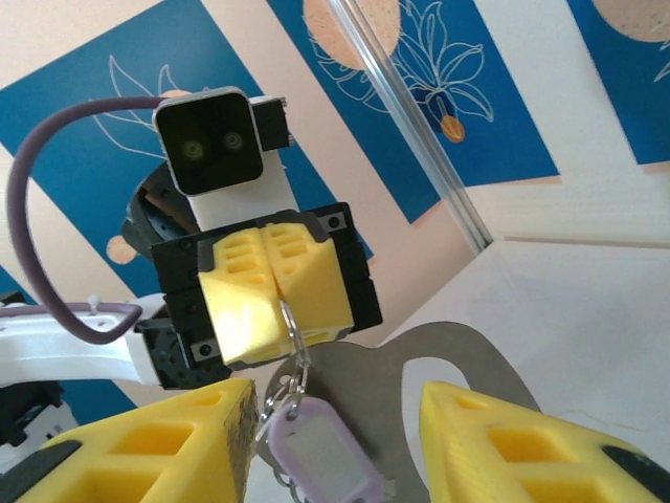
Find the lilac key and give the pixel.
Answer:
(322, 459)

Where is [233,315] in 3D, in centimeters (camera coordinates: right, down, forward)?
(-3.2, 2.1, 13.5)

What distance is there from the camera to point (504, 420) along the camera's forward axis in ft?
0.235

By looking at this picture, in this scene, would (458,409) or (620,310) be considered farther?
(620,310)

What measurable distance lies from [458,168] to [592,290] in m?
0.387

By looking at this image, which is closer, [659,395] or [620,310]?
[659,395]

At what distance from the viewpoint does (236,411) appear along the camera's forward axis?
7.8 centimetres

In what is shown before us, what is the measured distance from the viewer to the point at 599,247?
668mm

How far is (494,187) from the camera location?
2.702 ft

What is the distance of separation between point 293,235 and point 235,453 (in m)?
0.100

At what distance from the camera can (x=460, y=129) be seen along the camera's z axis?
0.797 m

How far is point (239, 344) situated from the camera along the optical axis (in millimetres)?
135

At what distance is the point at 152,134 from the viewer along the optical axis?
72.6cm

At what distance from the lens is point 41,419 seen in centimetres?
39.3

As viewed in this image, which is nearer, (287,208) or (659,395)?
(287,208)

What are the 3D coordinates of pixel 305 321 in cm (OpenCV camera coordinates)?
(-0.9, 2.2, 12.9)

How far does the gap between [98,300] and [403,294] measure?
2.209 ft

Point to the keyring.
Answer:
(294, 333)

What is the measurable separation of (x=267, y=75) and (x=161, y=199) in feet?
1.997
